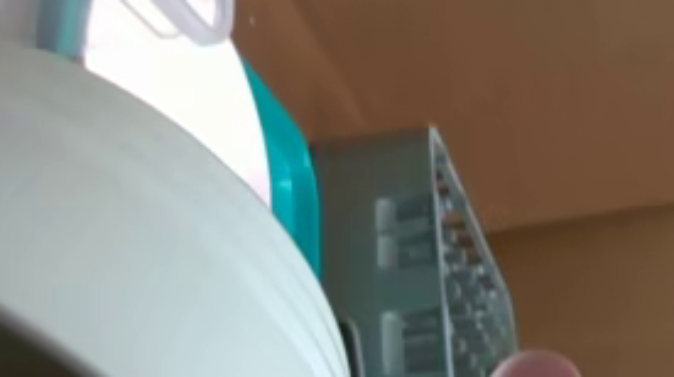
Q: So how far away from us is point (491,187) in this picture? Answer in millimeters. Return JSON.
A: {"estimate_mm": 1113}
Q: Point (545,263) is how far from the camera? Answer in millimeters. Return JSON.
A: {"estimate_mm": 1264}
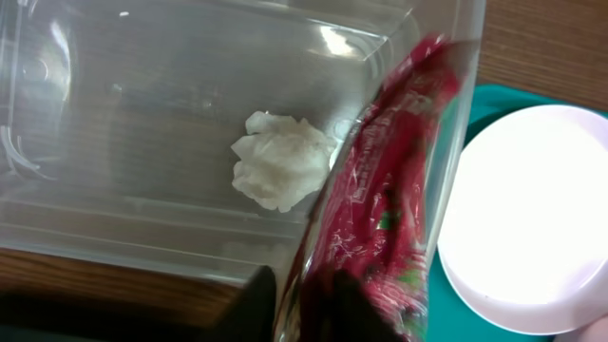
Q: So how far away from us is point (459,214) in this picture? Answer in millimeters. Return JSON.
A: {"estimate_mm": 260}
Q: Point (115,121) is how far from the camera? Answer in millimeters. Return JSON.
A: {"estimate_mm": 242}
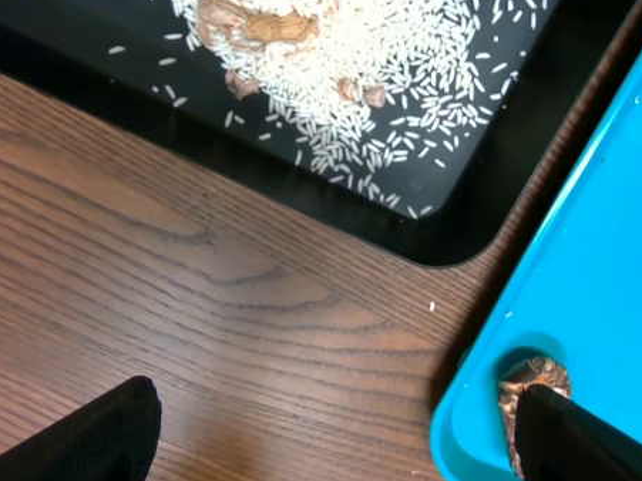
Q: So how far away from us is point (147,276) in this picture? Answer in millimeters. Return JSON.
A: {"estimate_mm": 225}
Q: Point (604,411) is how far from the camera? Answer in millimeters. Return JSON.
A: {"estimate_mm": 249}
